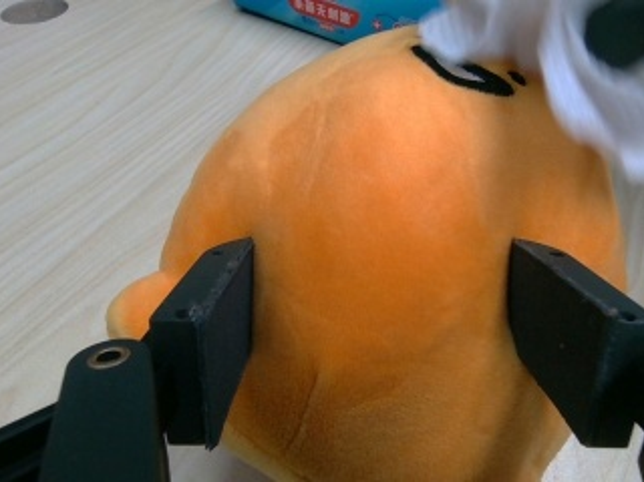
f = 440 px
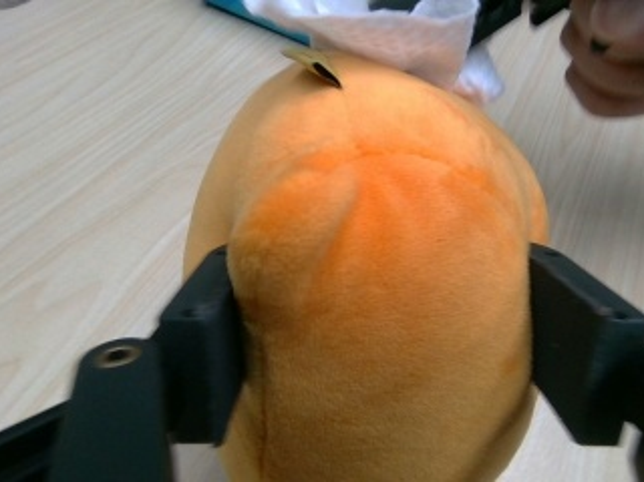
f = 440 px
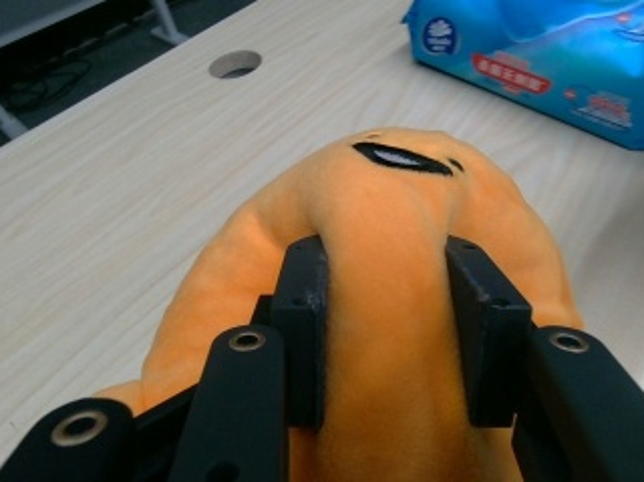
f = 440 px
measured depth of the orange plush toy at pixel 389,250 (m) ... 0.09
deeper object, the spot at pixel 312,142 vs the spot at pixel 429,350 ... spot at pixel 312,142
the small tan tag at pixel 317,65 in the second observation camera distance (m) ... 0.09
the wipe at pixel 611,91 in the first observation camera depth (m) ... 0.09
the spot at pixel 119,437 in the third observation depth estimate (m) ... 0.06
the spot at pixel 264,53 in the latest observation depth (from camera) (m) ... 0.41
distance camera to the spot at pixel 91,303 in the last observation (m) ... 0.26
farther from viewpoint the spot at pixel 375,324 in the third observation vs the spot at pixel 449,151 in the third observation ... spot at pixel 449,151 in the third observation
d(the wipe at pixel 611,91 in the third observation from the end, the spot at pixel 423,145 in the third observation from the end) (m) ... 0.05
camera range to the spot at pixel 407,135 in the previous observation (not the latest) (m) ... 0.08
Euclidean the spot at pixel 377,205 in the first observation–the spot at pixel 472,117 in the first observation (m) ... 0.03
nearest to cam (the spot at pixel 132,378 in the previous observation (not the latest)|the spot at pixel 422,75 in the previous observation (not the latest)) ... spot at pixel 132,378 in the previous observation (not the latest)
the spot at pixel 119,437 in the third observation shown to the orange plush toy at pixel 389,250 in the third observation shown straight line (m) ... 0.06
